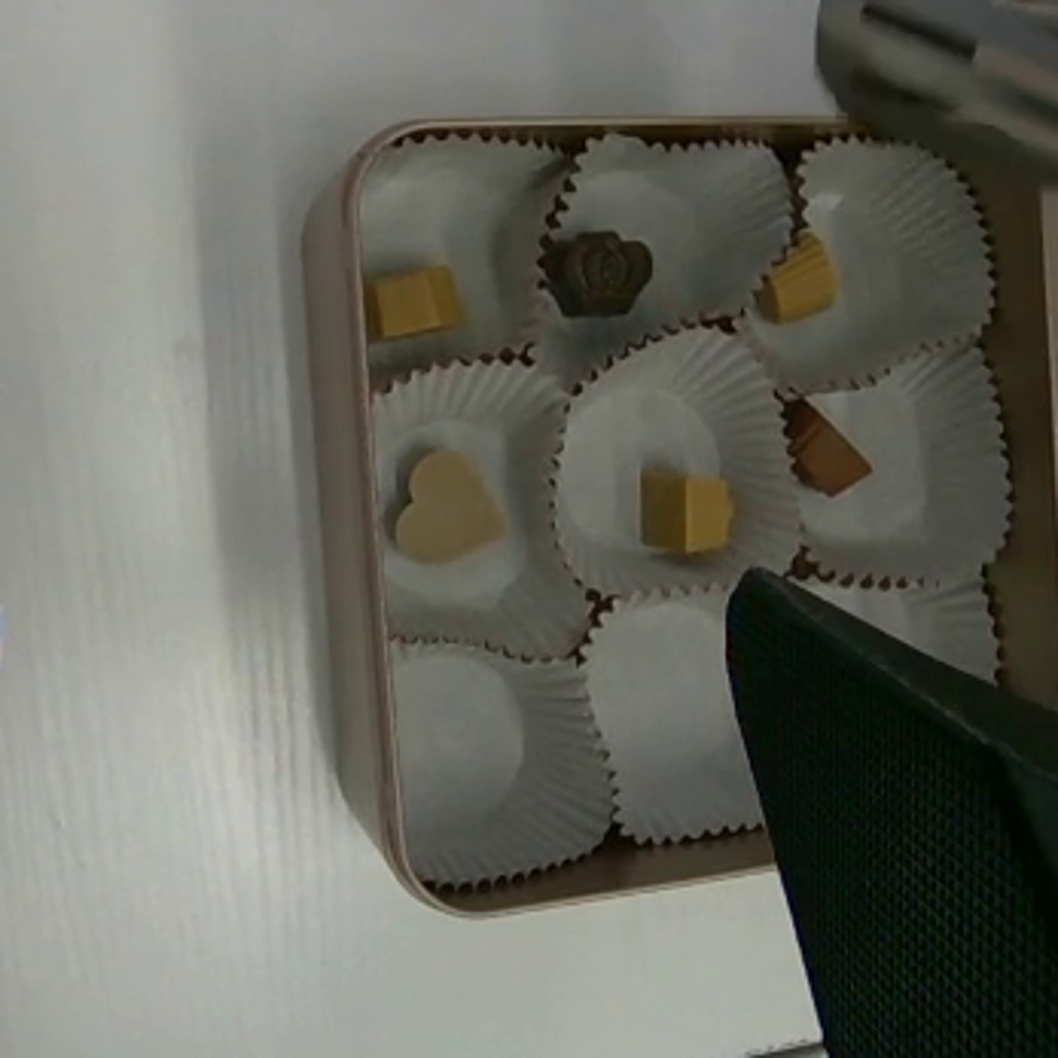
Horizontal position check: is the tan heart right or left of the tan cube @ 684,507 in the image? Answer in JSON.
Answer: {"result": "left"}
Is the tan cube @ 684,507 less than 1 centimetre wide from edge to edge? Answer in JSON.
Answer: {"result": false}
